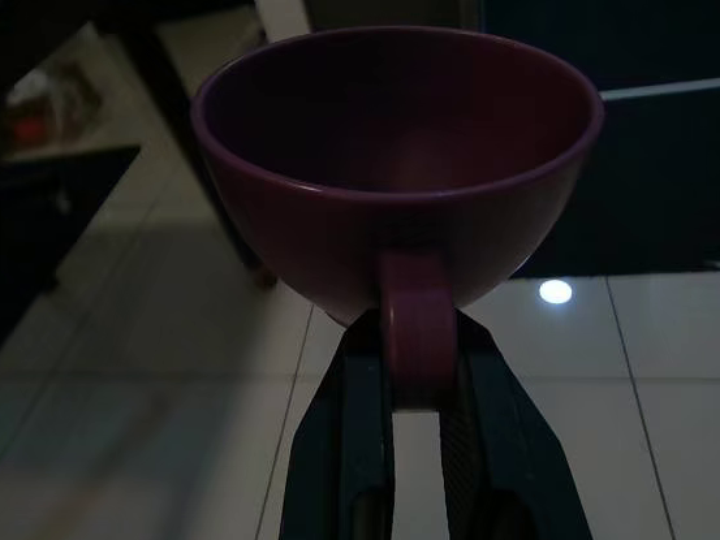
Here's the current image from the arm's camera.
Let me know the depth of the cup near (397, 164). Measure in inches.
Its depth is about 6.9 in.

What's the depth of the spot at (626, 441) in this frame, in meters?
0.740 m, roughly.

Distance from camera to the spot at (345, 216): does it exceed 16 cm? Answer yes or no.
no

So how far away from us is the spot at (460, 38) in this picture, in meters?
0.155 m or so.

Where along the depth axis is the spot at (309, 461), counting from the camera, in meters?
Maybe 0.070 m.

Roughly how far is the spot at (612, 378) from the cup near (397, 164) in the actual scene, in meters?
Straight line: 0.753 m.

